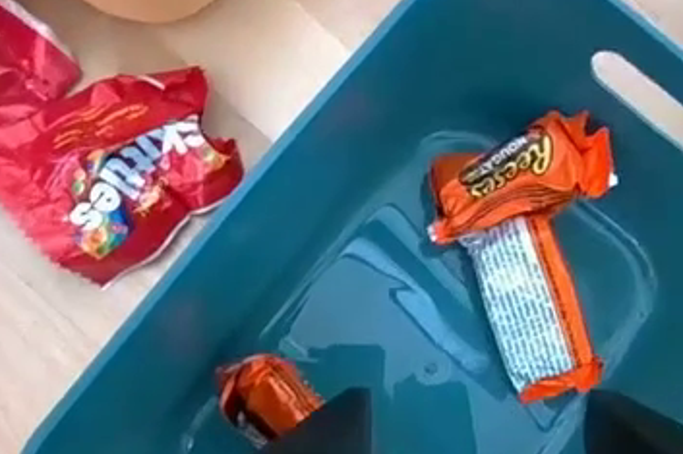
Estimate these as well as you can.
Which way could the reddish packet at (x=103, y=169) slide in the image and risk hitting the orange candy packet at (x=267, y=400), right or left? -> Right.
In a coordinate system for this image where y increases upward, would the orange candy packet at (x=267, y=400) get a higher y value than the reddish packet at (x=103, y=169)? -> No.
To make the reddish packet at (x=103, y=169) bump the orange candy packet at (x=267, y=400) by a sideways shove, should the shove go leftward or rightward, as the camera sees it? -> Rightward.
